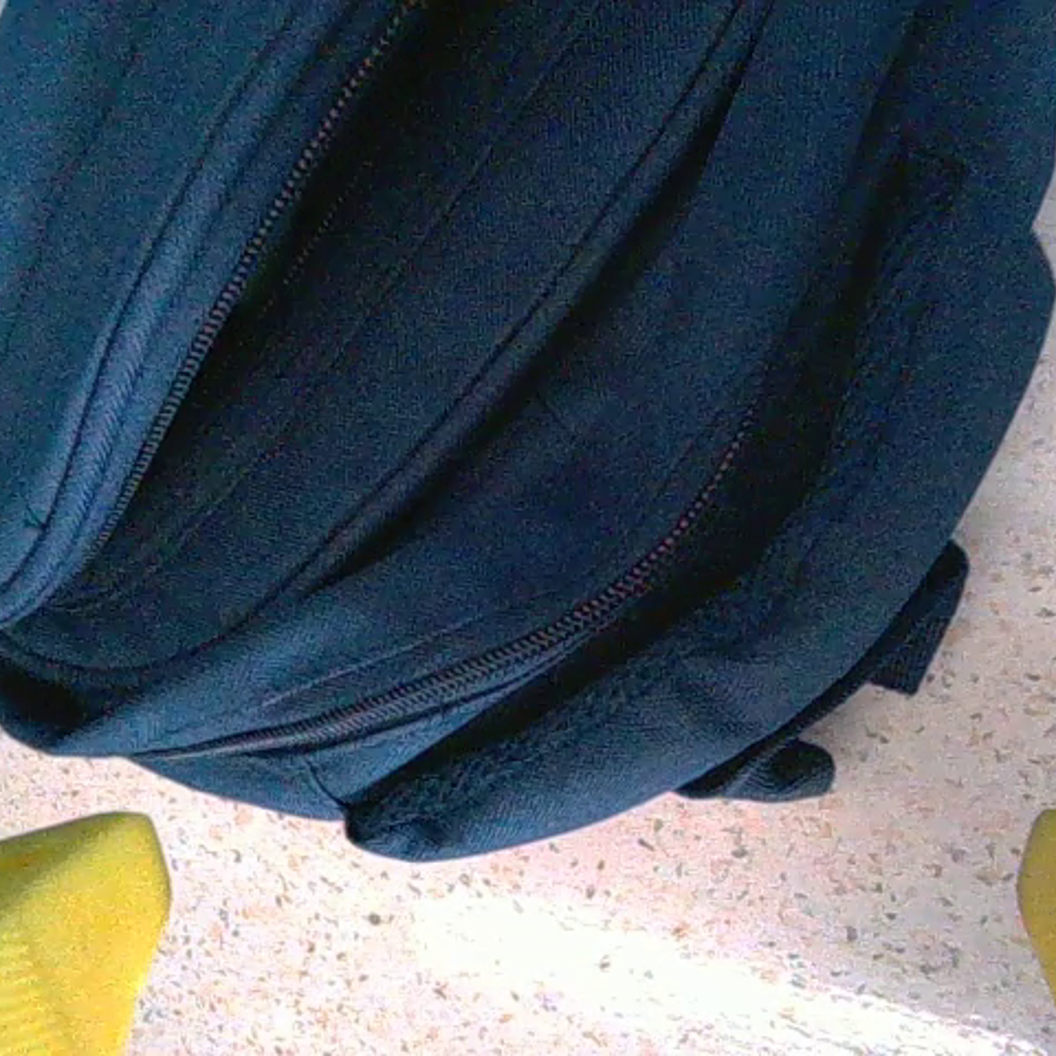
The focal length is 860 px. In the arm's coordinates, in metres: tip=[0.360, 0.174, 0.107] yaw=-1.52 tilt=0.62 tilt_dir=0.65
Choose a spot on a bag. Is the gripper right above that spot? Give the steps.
Bag: pixel (434, 419)
Where the gripper would land: (704, 762)
Error right in the picture ≈ -0.036 m
Error up in the picture ≈ 0.055 m
Picture right, in the arm's axes = (cos(yaw), sin(yaw)) = (cos(-1.52), sin(-1.52)) = (0.051, -0.999)
Picture up, in the arm's axes = (-sin(yaw), cos(yaw)) = (0.999, 0.051)
Move = error right · picture right + error up · picture up = -0.036 · (0.051, -0.999) + 0.055 · (0.999, 0.051) = (0.053, 0.039) m
Goal = tip + move = (0.360, 0.174) + (0.053, 0.039) = (0.413, 0.213) m
Length of the move = √(0.053² + 0.039²) = 0.066 m
Lined up (within 0.02 m)? 0.066 ≥ 0.02, so no
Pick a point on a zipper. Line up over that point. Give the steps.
Zipper: pixel (522, 658)
Where the gripper would land: (704, 762)
Error right in the picture ≈ -0.024 m
Error up in the picture ≈ 0.017 m
Picture right, in the arm's axes = (cos(yaw), sin(yaw)) = (cos(-1.52), sin(-1.52)) = (0.051, -0.999)
Picture up, in the arm's axes = (-sin(yaw), cos(yaw)) = (0.999, 0.051)
Move = error right · picture right + error up · picture up = -0.024 · (0.051, -0.999) + 0.017 · (0.999, 0.051) = (0.016, 0.025) m
Goal = tip + move = (0.360, 0.174) + (0.016, 0.025) = (0.376, 0.199) m
Length of the move = √(0.016² + 0.025²) = 0.030 m
Lined up before the move (within 0.02 m)? 0.030 ≥ 0.02, so no
